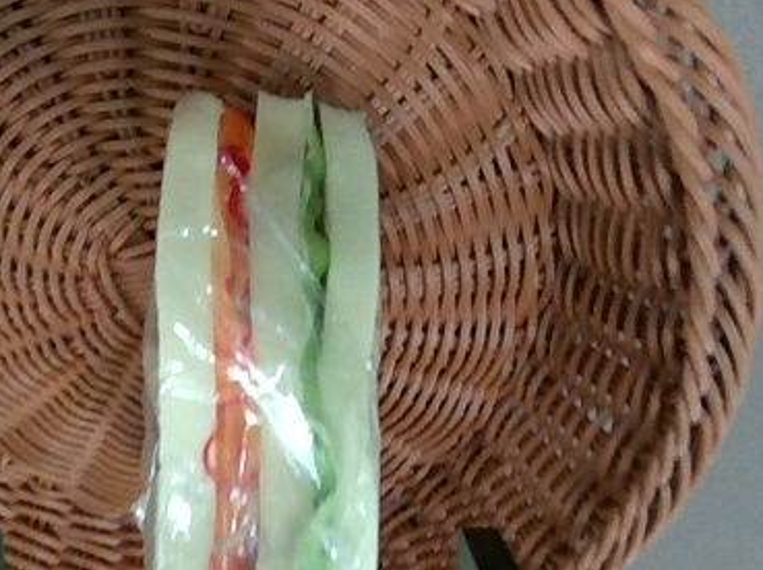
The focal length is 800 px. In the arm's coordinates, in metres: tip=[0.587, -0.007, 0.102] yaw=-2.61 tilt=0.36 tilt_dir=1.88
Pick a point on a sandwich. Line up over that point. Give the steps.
Sandwich: pixel (261, 440)
Spot straight below the gripper: (241, 520)
Offset right in the picture ≈ 0.003 m
Offset up in the picture ≈ 0.012 m
Picture right, in the arm's axes = (cos(yaw), sin(yaw)) = (cos(-2.61), sin(-2.61)) = (-0.862, -0.507)
Picture up, in the arm's axes = (-sin(yaw), cos(yaw)) = (0.507, -0.862)
Move = offset right × picture right + offset up × picture up = 0.003 × (-0.862, -0.507) + 0.012 × (0.507, -0.862) = (0.003, -0.012) m
Goal = tip + move = (0.587, -0.007) + (0.003, -0.012) = (0.590, -0.019) m
Length of the move = √(0.003² + (-0.012)²) = 0.012 m
Lined up before the move (within 0.02 m)? 0.012 < 0.02, so yes
